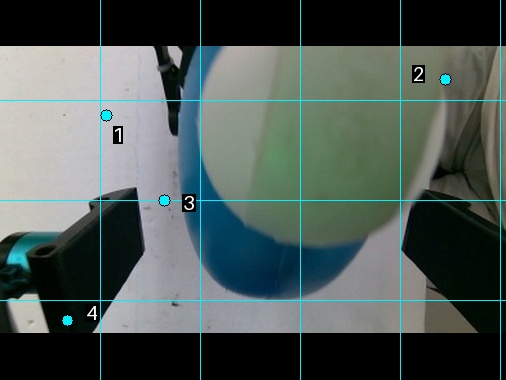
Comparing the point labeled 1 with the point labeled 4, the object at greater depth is the point labeled 1.
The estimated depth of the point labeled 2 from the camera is 15.7 in.
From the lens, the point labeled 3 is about 11.3 in away.
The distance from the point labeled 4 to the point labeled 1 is 10.8 in.
